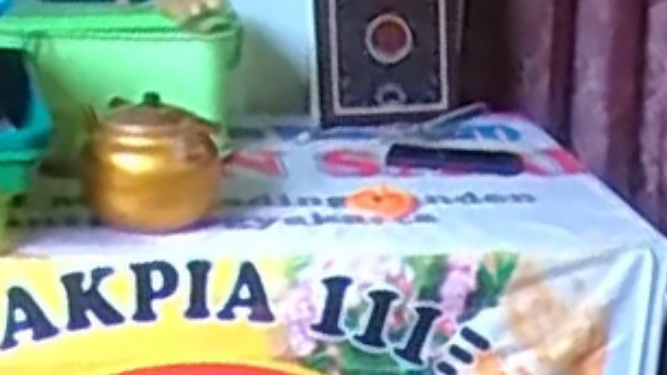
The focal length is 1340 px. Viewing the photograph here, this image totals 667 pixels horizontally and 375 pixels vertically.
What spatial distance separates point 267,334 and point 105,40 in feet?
1.262

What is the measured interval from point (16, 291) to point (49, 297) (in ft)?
0.205

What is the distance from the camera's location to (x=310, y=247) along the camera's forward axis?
137.1 centimetres

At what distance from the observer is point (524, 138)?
69.32 inches

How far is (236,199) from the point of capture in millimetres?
1464

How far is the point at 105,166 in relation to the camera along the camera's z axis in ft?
4.426

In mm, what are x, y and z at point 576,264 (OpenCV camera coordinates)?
(252, 80, 1372)

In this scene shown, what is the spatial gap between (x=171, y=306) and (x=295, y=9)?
2.161ft

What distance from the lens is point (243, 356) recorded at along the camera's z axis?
1.348 meters

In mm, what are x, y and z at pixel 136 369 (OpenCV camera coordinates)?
(-195, 181, 1344)

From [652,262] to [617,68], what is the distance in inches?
29.57

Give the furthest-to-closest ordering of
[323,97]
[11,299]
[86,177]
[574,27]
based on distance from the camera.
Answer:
[574,27], [323,97], [86,177], [11,299]

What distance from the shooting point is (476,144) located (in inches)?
68.37

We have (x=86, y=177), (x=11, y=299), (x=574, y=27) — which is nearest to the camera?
(x=11, y=299)

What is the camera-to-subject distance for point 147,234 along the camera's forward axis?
1346 mm

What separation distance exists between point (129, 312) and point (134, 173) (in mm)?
137

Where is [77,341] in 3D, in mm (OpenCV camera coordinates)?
(-248, 150, 1323)

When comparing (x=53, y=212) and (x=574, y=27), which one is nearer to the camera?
(x=53, y=212)

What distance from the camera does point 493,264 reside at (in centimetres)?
135.2

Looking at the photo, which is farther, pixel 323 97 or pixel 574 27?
pixel 574 27

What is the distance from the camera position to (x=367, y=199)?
1481mm

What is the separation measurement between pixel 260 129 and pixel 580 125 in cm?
60.1

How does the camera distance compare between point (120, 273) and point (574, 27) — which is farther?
point (574, 27)
